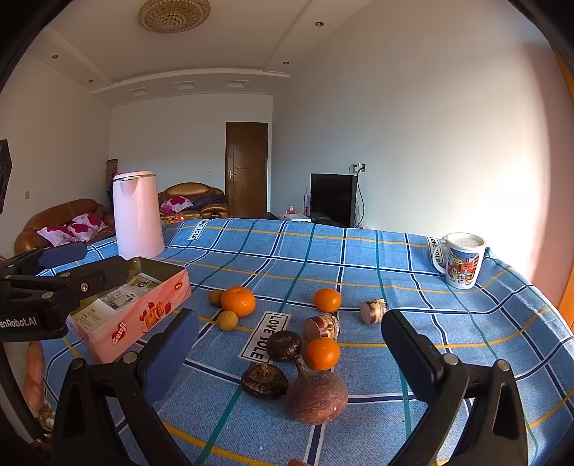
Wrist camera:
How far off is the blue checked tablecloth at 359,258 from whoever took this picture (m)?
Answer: 0.467 m.
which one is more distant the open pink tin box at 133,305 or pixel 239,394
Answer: The open pink tin box at 133,305.
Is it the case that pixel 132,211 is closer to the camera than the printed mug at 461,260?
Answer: No.
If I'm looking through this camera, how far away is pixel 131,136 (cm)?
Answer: 315.8 cm.
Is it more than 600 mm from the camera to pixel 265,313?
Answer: No.
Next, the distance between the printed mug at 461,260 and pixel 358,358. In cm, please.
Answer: 29.8 cm.
